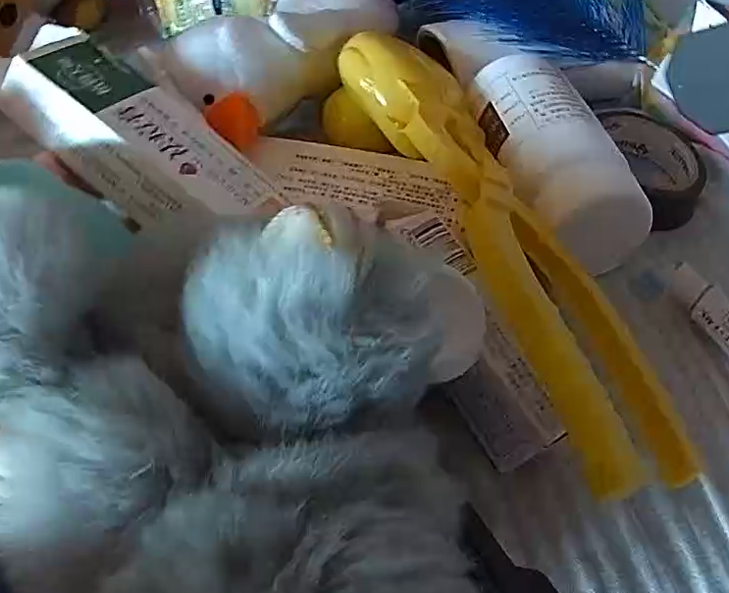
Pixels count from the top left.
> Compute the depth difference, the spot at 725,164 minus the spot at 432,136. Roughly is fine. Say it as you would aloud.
Six centimetres
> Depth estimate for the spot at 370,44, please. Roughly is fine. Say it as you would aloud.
Twenty-one centimetres
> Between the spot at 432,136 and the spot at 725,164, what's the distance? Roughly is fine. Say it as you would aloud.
Sixteen centimetres
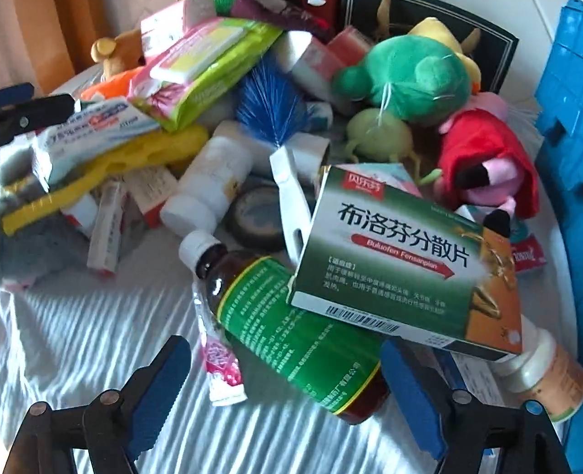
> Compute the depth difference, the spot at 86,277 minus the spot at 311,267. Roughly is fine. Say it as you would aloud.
Six centimetres
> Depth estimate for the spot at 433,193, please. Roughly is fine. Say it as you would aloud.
Twenty-three centimetres
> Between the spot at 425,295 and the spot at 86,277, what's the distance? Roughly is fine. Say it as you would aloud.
Twenty-four centimetres
